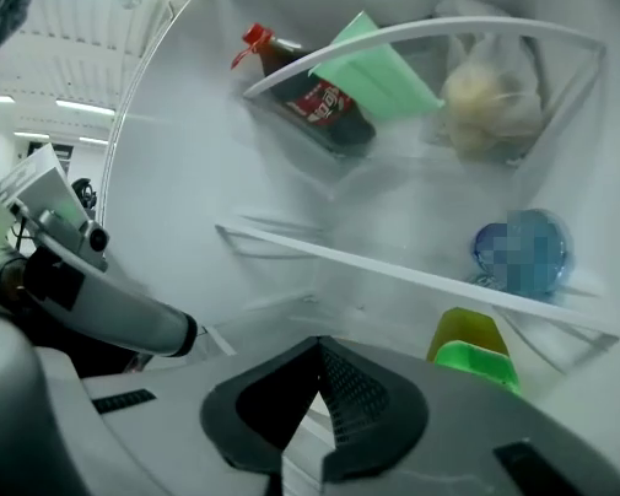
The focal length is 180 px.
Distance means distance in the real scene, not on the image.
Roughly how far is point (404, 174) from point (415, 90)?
202 mm

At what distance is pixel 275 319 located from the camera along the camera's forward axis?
379mm

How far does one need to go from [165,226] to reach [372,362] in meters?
0.262

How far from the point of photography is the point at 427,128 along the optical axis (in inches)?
11.34

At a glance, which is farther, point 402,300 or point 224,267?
point 402,300

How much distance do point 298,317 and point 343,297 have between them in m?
0.114

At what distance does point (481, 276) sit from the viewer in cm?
25.8

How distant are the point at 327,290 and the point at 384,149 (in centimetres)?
36.0

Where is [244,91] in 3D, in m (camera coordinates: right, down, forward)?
(-0.101, -0.234, 0.226)

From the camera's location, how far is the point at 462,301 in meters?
0.277

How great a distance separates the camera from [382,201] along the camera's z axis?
37.7 centimetres

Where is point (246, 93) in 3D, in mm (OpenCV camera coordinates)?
(-96, -226, 223)

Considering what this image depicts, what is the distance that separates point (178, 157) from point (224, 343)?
26.1 cm

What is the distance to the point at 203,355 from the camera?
0.241m

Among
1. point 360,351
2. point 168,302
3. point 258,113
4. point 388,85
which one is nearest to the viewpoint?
point 360,351

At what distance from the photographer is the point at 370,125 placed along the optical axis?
0.322 m

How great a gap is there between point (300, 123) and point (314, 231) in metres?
0.228

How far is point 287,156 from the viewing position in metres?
0.326

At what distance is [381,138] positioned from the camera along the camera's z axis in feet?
1.194

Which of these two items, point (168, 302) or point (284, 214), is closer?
point (168, 302)

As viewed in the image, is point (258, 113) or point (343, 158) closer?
point (258, 113)

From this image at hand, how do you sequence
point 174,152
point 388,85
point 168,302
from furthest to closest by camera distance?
point 168,302 > point 174,152 > point 388,85

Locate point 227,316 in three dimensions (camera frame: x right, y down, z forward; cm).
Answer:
(-14.4, 11.8, 30.1)
